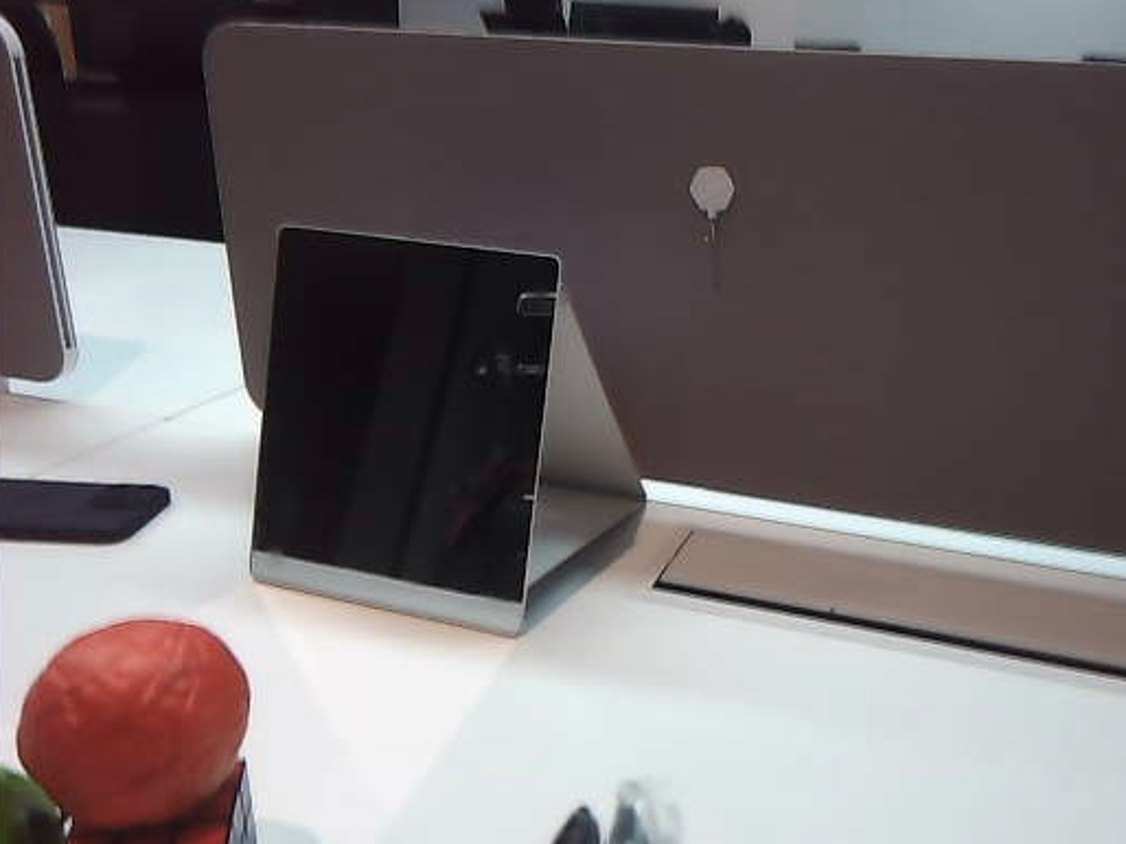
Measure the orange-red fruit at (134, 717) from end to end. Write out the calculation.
Physical size: about 7.3 cm
Edge pixels: (64, 647), (210, 793)
Size in the image = sqrt((210 - 64)^2 + (793 - 647)^2) = 206 px
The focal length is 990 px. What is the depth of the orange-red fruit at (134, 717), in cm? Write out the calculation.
Depth = focal length * physical size / size in the image = 990 * 7.3 / 206 = 35.1 cm
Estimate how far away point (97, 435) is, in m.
0.88
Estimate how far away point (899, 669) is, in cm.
59.6
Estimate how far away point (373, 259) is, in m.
0.62
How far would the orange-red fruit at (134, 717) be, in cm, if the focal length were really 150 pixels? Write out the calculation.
Depth = focal length * physical size / size in the image = 150 * 7.3 / 206 = 5.3 cm
